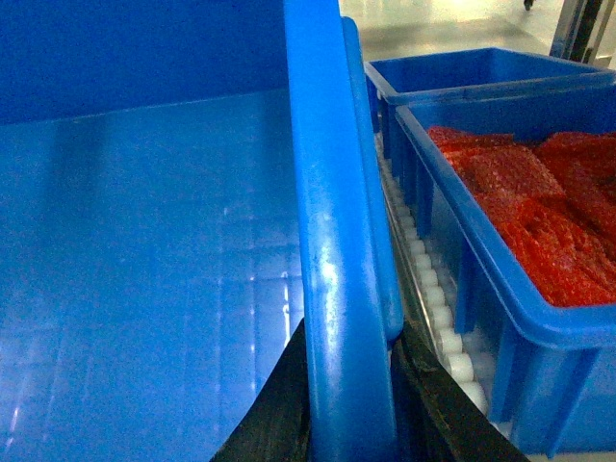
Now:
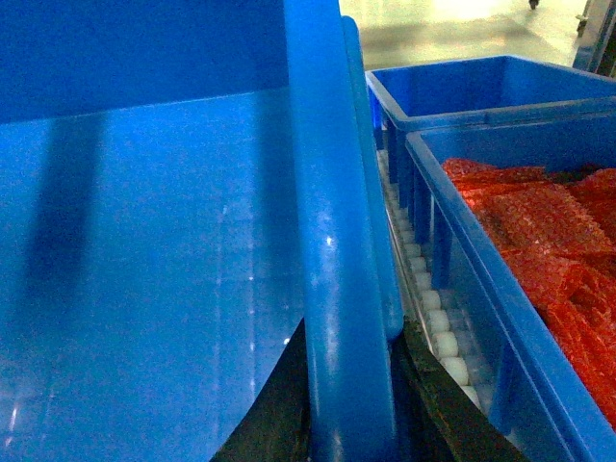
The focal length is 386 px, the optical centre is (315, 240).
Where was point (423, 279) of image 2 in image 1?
[411, 232]
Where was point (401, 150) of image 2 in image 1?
[393, 122]
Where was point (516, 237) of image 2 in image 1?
[485, 186]
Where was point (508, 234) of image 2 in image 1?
[479, 184]
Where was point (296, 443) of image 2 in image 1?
on the gripper
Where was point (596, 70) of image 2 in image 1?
[568, 57]
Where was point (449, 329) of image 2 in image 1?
[431, 267]
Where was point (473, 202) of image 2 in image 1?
[451, 162]
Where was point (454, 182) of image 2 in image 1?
[438, 146]
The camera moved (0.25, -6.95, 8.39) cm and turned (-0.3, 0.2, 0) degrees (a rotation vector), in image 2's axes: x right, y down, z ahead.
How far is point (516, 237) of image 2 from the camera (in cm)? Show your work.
In image 1: (485, 186)
Lens distortion: small
With the camera's turn undone = (485, 186) rotated by (0.3, -0.2, 0) degrees = (484, 184)
Parallax in y = 184 - 237 = -53 px
Pixels from centre = 184 - 240 = -56 px
Depth = (focal length * move down - pixels from centre * move ahead) / parallax = (386 * (-6.95) - (-56) * 8.39) / (-53) = (-2682.7 - (-469.84)) / (-53) = -2212.86 / (-53) = 41.8 cm
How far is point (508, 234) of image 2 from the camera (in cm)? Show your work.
In image 1: (479, 184)
Lens distortion: small
With the camera's turn undone = (479, 184) rotated by (0.3, -0.2, 0) degrees = (478, 182)
Parallax in y = 182 - 234 = -52 px
Pixels from centre = 182 - 240 = -58 px
Depth = (focal length * move down - pixels from centre * move ahead) / parallax = (386 * (-6.95) - (-58) * 8.39) / (-52) = (-2682.7 - (-486.62)) / (-52) = -2196.08 / (-52) = 42.2 cm
